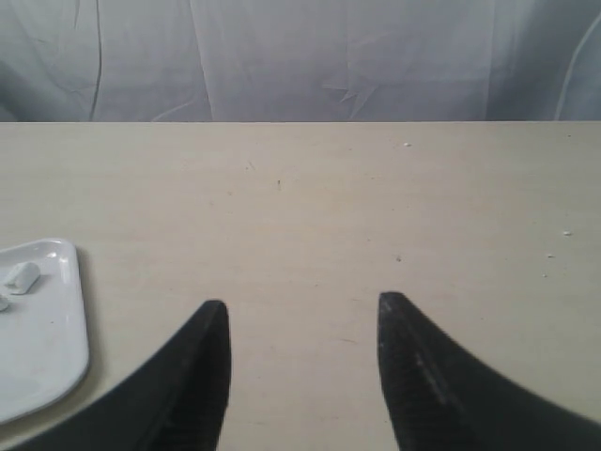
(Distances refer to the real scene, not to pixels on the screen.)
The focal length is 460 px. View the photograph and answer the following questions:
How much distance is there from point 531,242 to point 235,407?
0.30 metres

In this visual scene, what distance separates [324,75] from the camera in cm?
78.6

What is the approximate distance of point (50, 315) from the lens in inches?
14.49

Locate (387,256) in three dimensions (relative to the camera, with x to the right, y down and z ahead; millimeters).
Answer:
(80, 46, 419)

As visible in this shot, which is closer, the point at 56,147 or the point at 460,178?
the point at 460,178

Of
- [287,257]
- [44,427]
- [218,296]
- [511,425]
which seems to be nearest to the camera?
[511,425]

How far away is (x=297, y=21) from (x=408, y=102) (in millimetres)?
228

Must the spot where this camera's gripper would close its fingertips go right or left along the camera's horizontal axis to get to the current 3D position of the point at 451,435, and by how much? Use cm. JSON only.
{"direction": "right", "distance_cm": 2.0}

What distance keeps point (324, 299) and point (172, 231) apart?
17.9 cm

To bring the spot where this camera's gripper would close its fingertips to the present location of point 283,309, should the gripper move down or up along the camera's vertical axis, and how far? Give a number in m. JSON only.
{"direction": "down", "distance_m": 0.049}

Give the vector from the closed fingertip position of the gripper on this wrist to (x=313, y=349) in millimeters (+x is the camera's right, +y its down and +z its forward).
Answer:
(8, 70, 214)

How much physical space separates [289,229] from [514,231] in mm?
215

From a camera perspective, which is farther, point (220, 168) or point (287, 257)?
point (220, 168)

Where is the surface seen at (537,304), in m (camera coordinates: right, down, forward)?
(0.186, 0.077, 0.364)

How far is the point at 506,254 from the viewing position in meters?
0.42

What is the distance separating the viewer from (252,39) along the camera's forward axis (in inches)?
30.48

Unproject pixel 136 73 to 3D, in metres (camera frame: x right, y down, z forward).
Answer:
(-0.296, -0.241, 0.848)

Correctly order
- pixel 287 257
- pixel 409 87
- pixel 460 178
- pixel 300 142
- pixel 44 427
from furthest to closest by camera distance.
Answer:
pixel 409 87
pixel 300 142
pixel 460 178
pixel 287 257
pixel 44 427

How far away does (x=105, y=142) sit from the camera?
0.66 metres

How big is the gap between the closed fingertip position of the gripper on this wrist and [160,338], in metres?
0.26

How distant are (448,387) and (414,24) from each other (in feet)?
2.40

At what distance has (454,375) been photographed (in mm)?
78

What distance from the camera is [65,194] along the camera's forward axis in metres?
0.54

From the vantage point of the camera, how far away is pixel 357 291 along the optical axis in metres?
0.38

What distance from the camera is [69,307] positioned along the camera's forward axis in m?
0.37

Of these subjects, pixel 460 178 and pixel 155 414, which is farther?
pixel 460 178

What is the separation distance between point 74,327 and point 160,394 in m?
0.32
